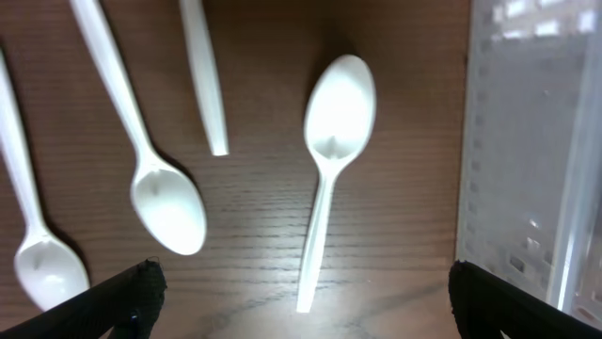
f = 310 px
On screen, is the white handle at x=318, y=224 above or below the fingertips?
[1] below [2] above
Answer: [2]
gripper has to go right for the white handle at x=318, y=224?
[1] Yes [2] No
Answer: [1]
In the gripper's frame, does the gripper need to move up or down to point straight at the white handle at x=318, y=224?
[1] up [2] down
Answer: [2]
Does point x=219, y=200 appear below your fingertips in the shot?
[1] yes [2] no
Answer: [2]
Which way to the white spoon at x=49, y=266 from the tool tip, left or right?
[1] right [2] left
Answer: [2]
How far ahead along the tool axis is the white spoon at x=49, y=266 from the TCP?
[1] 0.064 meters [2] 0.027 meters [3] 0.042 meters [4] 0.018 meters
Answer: [1]
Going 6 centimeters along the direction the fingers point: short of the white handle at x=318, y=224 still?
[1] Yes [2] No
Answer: [1]
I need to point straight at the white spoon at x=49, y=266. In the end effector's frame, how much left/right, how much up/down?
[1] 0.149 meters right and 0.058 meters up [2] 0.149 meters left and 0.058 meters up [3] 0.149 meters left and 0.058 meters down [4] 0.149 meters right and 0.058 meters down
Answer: [3]
